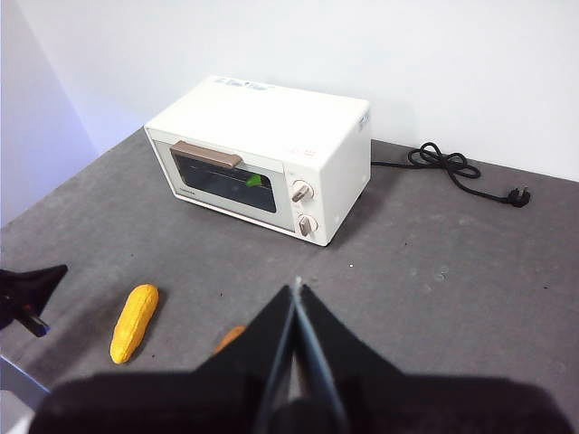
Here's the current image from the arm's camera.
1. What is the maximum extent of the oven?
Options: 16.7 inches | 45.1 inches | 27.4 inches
16.7 inches
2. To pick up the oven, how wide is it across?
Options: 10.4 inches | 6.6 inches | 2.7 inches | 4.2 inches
10.4 inches
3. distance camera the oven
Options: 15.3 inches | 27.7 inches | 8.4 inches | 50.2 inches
27.7 inches
